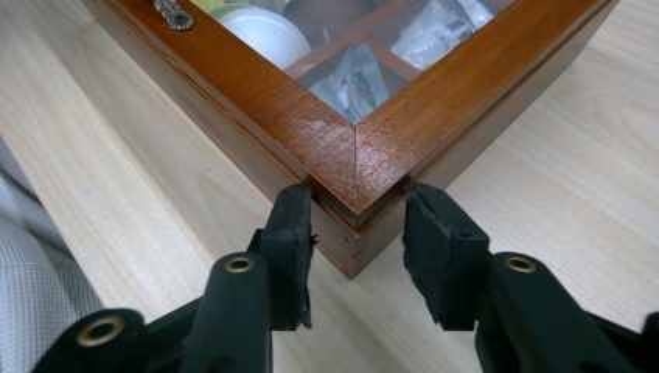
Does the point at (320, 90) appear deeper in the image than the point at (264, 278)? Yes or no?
yes
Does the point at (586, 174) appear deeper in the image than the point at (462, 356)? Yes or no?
yes
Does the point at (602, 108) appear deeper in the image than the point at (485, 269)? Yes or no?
yes
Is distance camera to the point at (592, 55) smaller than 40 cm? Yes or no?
yes
